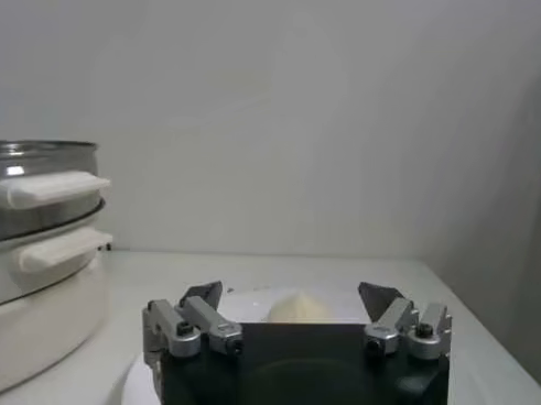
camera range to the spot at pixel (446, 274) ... 0.671 m
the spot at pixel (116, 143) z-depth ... 0.673 m
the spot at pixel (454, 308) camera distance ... 0.497 m
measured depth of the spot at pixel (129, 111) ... 0.658 m
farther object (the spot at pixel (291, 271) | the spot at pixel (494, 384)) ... The spot at pixel (291, 271)
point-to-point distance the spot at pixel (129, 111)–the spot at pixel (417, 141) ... 0.509 m
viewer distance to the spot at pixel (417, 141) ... 0.623 m
